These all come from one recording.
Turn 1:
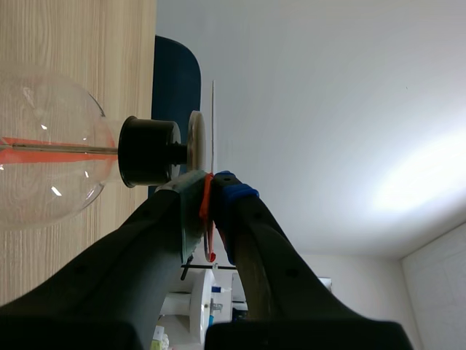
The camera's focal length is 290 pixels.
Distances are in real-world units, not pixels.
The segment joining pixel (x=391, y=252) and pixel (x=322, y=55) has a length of 206cm.
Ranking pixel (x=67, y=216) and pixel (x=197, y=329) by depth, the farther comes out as pixel (x=197, y=329).
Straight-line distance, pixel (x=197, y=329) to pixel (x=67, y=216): 222cm.
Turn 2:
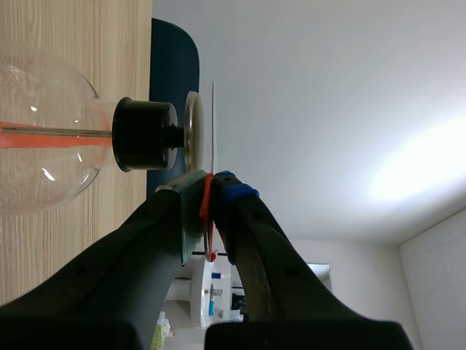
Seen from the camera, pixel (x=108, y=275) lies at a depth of 6cm.
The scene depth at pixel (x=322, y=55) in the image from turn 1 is 99cm.
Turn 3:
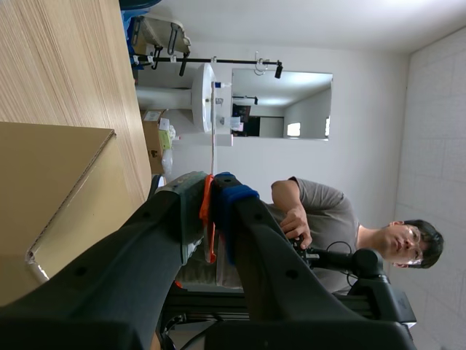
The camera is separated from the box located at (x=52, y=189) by 14cm.
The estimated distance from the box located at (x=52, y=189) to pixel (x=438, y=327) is 269cm.
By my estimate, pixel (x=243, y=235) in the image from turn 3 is 9cm from the camera.
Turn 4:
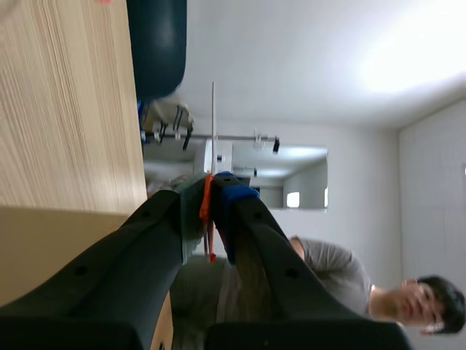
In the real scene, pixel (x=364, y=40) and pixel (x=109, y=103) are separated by 140cm, point to point.
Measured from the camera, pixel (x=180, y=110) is 199cm away.
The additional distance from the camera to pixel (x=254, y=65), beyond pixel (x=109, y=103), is 128cm.
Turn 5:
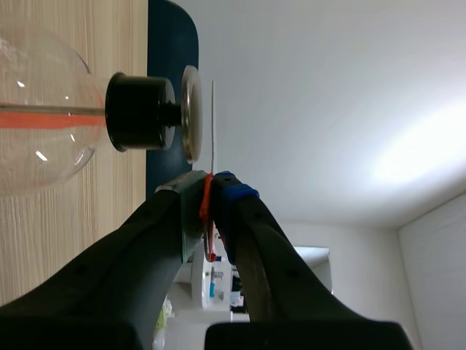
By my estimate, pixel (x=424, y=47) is 101cm from the camera.
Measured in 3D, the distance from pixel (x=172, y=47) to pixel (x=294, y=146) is 110cm.
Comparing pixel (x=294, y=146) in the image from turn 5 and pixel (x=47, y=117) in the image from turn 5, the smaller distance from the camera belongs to pixel (x=47, y=117) in the image from turn 5.
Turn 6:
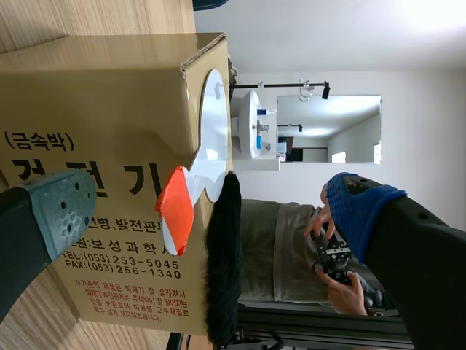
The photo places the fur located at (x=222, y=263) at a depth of 15cm.
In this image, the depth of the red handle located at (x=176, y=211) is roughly 9cm.
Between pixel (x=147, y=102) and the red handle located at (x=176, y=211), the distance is 4cm.
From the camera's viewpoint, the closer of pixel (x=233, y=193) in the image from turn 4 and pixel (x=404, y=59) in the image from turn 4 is pixel (x=233, y=193) in the image from turn 4.
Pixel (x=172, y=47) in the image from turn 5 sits 58cm from the camera.
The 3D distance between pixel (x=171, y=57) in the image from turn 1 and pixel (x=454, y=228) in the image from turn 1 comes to 223cm.
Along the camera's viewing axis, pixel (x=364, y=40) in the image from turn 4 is 139cm out.
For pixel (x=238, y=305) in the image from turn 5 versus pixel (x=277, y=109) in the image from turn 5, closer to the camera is pixel (x=277, y=109) in the image from turn 5.
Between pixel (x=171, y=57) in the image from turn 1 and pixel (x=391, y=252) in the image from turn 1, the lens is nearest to pixel (x=171, y=57) in the image from turn 1.
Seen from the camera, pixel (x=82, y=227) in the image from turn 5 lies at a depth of 33cm.
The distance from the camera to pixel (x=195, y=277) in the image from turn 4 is 110cm.
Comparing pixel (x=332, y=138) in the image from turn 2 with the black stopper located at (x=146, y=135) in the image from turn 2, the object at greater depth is pixel (x=332, y=138) in the image from turn 2.
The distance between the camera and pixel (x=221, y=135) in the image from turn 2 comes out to 142cm.
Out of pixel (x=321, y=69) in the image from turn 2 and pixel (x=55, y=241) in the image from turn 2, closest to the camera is pixel (x=55, y=241) in the image from turn 2.
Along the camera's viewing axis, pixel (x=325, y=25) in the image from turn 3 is 197cm out.
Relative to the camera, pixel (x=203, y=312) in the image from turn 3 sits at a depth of 85cm.
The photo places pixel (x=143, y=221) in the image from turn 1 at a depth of 9cm.
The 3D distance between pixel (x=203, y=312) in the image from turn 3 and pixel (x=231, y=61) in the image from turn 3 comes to 143cm.
